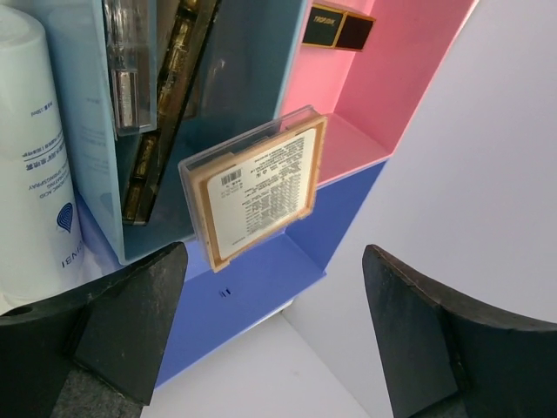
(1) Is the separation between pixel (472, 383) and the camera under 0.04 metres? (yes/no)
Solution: No.
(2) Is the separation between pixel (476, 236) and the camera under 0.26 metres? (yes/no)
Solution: No.
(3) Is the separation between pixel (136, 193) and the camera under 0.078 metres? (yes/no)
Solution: No.
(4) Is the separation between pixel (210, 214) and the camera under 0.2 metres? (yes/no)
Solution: Yes.
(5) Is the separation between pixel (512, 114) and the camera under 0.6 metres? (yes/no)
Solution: Yes.
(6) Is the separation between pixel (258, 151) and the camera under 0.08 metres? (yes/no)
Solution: No.
